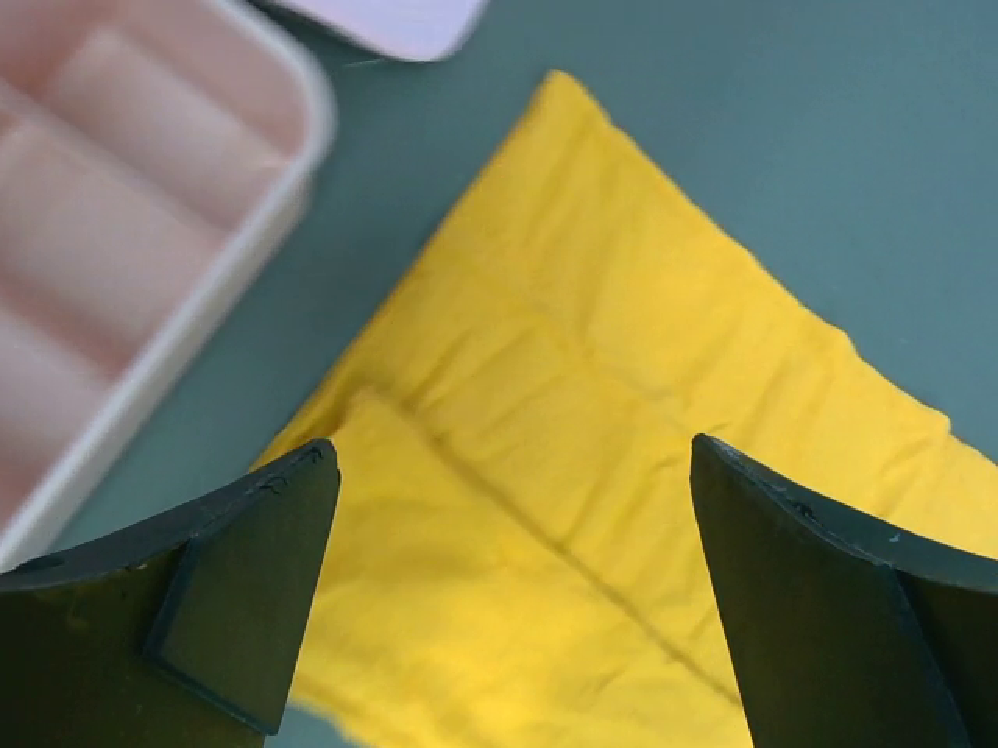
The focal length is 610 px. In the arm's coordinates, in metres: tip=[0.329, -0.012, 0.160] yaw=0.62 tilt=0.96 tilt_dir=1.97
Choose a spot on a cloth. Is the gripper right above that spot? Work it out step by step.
Cloth: at (515, 596)
Where the gripper would land: (425, 434)
Offset right in the image ≈ 0.045 m
Offset up in the image ≈ -0.078 m
Image right, in the arm's axes = (cos(yaw), sin(yaw)) = (cos(0.62), sin(0.62)) = (0.814, 0.581)
Image up, in the arm's axes = (-sin(yaw), cos(yaw)) = (-0.581, 0.814)
Move = offset right * image right + offset up * image up = 0.045 * (0.814, 0.581) + (-0.078) * (-0.581, 0.814) = (0.082, -0.037) m
Target = tip + move = (0.329, -0.012) + (0.082, -0.037) = (0.411, -0.049) m
Length of the move = sqrt(0.082^2 + (-0.037)^2) = 0.090 m
Lined up (within 0.02 m)? 0.090 >= 0.02, so no
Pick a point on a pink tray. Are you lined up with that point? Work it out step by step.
Pink tray: at (167, 123)
Where the gripper would land: (425, 434)
Offset right in the image ≈ -0.111 m
Offset up in the image ≈ 0.133 m
Image right, in the arm's axes = (cos(yaw), sin(yaw)) = (cos(0.62), sin(0.62)) = (0.814, 0.581)
Image up, in the arm's axes = (-sin(yaw), cos(yaw)) = (-0.581, 0.814)
Move = offset right * image right + offset up * image up = -0.111 * (0.814, 0.581) + 0.133 * (-0.581, 0.814) = (-0.168, 0.044) m
Target = tip + move = (0.329, -0.012) + (-0.168, 0.044) = (0.161, 0.032) m
Length of the move = sqrt((-0.168)^2 + 0.044^2) = 0.174 m
Lined up (within 0.02 m)? 0.174 >= 0.02, so no
